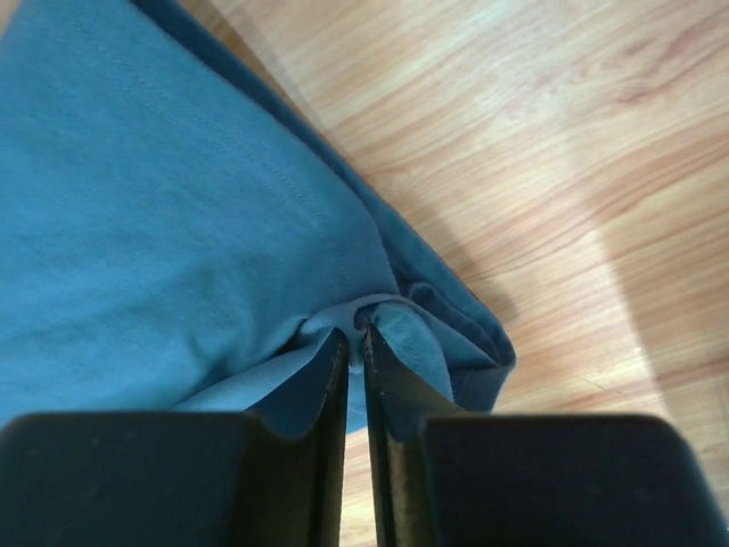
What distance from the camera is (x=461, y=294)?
0.606 feet

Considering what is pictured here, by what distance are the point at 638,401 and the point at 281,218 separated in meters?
0.225

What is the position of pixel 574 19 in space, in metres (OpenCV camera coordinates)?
(0.061, -0.071, 0.123)

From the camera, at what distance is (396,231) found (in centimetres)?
16.6

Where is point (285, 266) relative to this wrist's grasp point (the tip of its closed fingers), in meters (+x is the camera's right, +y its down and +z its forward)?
(-0.027, -0.022, 0.020)

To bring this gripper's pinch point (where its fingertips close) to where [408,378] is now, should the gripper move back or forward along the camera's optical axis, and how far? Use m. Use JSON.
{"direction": "back", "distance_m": 0.056}

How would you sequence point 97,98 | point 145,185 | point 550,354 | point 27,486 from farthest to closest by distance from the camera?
point 550,354
point 145,185
point 97,98
point 27,486

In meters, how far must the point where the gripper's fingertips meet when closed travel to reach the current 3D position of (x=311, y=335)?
0.031

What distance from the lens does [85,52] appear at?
115 millimetres

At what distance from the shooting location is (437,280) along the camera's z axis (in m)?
0.180

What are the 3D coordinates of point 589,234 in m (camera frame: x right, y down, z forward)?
(0.090, -0.015, 0.171)

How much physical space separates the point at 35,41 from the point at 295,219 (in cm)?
8.6

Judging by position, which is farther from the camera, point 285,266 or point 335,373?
point 285,266

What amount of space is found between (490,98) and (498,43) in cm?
1.6

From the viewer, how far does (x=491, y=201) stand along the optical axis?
16.2cm

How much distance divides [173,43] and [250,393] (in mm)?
133

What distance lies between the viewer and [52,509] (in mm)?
30

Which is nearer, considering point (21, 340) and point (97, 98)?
point (97, 98)

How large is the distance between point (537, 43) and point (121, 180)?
0.452ft

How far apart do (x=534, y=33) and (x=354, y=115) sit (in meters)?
0.057

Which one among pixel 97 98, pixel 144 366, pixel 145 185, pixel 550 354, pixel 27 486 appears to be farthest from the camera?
pixel 550 354

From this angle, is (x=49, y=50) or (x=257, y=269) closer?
(x=49, y=50)

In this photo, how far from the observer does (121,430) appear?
0.033 m

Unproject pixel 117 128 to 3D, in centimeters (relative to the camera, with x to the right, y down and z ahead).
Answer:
(-7.4, -4.4, 13.3)

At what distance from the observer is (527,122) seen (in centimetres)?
14.2

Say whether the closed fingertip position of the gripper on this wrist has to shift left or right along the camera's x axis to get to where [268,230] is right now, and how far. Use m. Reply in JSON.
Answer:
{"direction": "left", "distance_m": 0.032}

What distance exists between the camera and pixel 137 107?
0.422 ft
